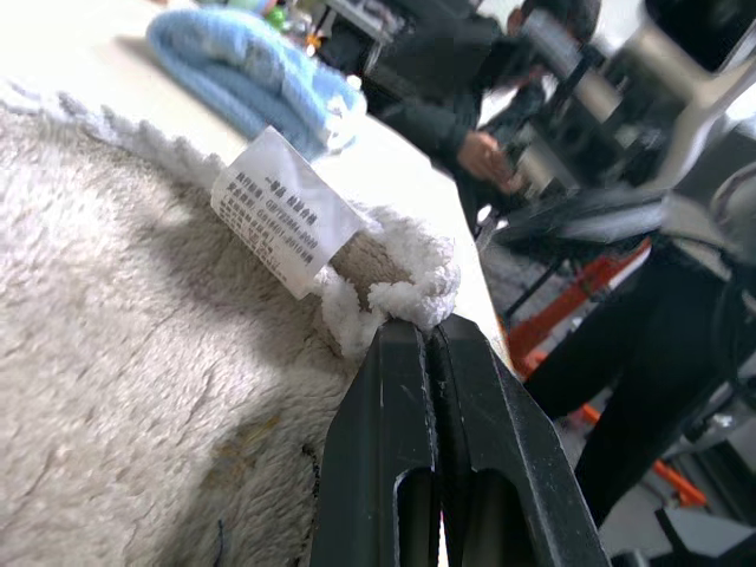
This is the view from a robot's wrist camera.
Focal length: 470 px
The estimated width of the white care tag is 3.0 centimeters.
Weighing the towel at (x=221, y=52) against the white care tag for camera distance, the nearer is the white care tag.
